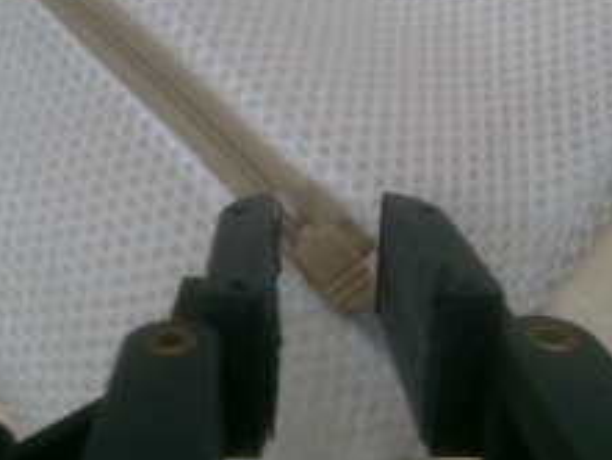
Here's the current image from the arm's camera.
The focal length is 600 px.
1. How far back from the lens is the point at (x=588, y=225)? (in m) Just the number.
0.132
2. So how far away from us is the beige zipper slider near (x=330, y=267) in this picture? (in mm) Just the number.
117
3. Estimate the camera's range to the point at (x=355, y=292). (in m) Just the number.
0.116
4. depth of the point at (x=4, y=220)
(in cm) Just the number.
15.7
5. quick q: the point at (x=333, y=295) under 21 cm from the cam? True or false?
True.
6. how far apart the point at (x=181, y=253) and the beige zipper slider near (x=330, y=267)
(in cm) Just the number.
3.8
